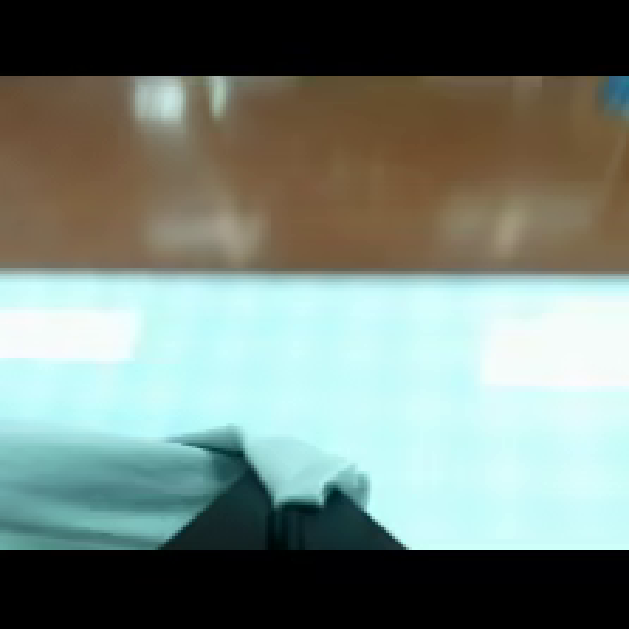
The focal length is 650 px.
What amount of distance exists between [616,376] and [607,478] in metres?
0.114

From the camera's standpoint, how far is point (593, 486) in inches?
24.58

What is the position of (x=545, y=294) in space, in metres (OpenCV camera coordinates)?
(0.261, -0.022, 0.752)

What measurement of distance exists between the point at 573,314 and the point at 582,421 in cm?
12.7

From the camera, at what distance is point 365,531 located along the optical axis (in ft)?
0.456

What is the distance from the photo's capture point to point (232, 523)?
140 millimetres

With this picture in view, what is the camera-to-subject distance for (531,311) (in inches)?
29.14

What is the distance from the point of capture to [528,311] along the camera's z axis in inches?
29.16

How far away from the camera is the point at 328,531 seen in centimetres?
13.9

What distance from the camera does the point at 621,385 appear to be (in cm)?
68.3

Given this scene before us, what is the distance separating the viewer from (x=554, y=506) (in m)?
0.614

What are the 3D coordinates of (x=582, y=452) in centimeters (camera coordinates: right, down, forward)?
(26.1, 13.6, 64.4)

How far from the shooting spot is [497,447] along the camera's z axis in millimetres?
657

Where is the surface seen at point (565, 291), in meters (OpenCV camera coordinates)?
(0.282, -0.025, 0.751)

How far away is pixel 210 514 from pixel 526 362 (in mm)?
618

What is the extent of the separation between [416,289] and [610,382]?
0.228m

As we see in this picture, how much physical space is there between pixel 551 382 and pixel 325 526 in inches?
23.84
